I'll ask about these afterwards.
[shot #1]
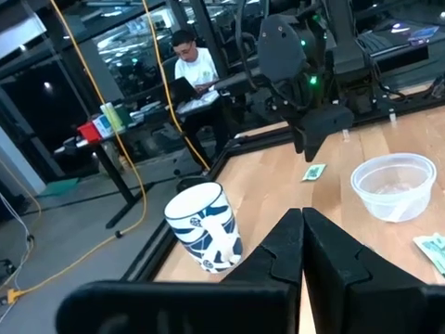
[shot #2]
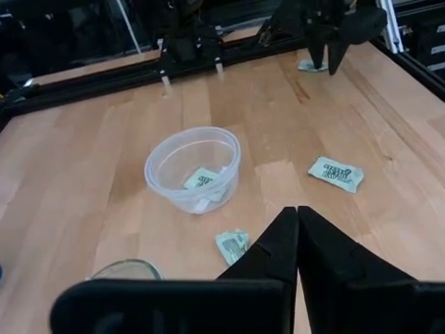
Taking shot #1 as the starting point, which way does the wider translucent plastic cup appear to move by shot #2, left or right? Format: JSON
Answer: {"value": "left"}
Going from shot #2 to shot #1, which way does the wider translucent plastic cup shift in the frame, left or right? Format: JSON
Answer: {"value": "right"}
